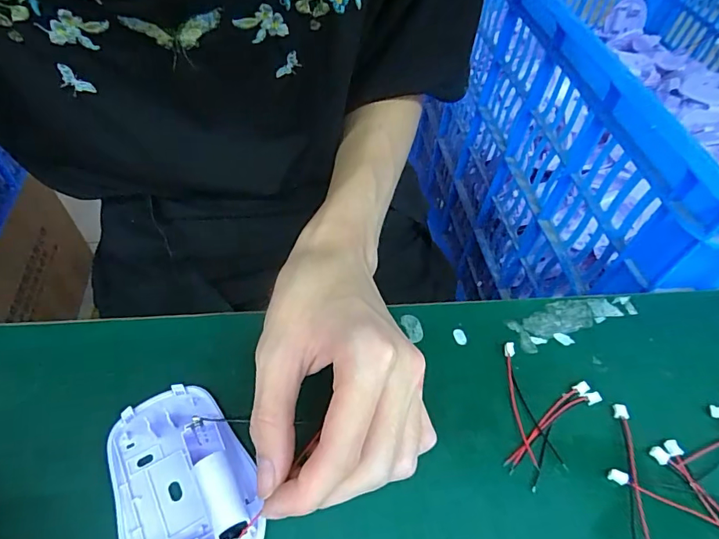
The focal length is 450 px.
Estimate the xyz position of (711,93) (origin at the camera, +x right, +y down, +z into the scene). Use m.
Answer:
(0.485, -0.245, 0.653)

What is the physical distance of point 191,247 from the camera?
36.8 cm

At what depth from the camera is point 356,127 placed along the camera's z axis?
13.08 inches

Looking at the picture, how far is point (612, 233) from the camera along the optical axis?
364 mm

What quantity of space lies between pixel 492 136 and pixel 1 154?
744 mm

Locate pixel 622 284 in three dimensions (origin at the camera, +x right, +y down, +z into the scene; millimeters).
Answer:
(202, 11, 363)

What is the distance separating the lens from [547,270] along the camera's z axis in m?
0.46

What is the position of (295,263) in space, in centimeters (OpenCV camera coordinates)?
(-3.4, -0.4, 23.7)

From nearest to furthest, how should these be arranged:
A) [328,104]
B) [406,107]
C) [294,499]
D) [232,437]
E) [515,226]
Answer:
[294,499], [232,437], [328,104], [406,107], [515,226]

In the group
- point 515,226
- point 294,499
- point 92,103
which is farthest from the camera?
point 515,226

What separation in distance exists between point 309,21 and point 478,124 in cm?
35.6

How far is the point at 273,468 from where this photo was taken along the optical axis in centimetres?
19.7

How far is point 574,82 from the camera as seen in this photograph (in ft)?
1.28

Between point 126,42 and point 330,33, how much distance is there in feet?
0.40

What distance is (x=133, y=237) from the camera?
0.38 m

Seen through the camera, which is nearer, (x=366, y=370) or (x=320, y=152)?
(x=366, y=370)

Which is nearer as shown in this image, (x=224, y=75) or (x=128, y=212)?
(x=224, y=75)

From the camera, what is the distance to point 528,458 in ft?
0.77

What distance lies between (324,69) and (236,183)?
119 millimetres

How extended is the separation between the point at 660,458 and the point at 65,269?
1105 millimetres

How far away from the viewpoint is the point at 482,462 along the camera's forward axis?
235mm

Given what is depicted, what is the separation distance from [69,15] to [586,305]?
35.1 centimetres

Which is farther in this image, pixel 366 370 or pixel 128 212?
pixel 128 212
